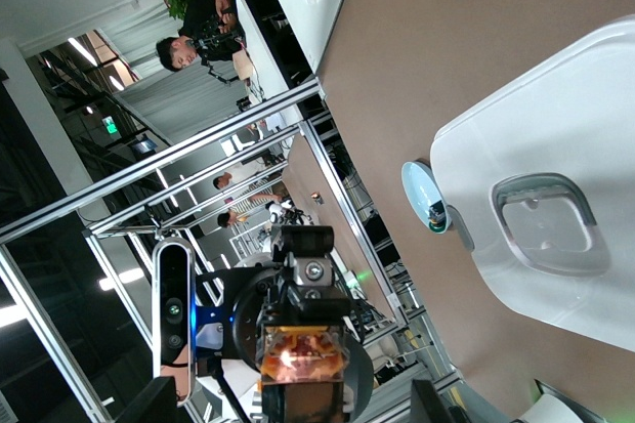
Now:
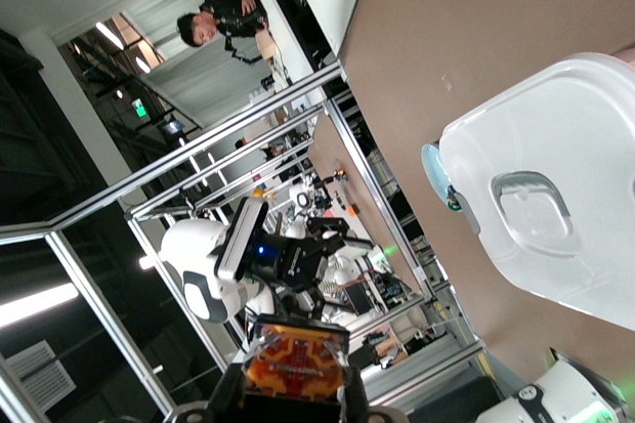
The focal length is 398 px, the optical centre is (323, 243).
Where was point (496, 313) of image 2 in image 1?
[475, 342]
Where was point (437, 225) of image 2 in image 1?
[416, 249]
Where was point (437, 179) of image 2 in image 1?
[418, 200]
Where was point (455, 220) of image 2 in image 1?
[436, 243]
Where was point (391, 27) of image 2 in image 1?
[374, 39]
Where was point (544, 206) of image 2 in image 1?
[561, 214]
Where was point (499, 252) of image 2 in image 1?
[496, 272]
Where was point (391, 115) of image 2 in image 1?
[370, 133]
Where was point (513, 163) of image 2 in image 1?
[524, 164]
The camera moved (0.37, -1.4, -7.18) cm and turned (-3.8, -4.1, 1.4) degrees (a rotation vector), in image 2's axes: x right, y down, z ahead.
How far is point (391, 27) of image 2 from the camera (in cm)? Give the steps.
Same point in image 1: (374, 39)
Lens distortion: small
With the camera's turn undone = (374, 39) rotated by (3.8, 4.1, -1.4) degrees = (400, 0)
Shift in y = 0 − 27 = -27 px
Pixels from centre = 0 − 243 = -243 px
Depth = (focal length × move down − pixels from centre × move ahead) / shift = (398 × (-1.4) − (-243) × (-7.18)) / (-27) = (-557.2 − 1744.74) / (-27) = -2301.94 / (-27) = 85.3 cm
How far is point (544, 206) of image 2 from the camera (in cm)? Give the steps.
Same point in image 1: (561, 214)
Lens distortion: small
With the camera's turn undone = (561, 214) rotated by (3.8, 4.1, -1.4) degrees = (602, 179)
Shift in x = 602 − 544 = 58 px
Pixels from centre = 602 − 323 = 279 px
Depth = (focal length × move right − pixels from centre × move ahead) / shift = (398 × 0.37 − 279 × (-7.18)) / 58 = (147.26 − (-2003.22)) / 58 = 2150.48 / 58 = 37.1 cm
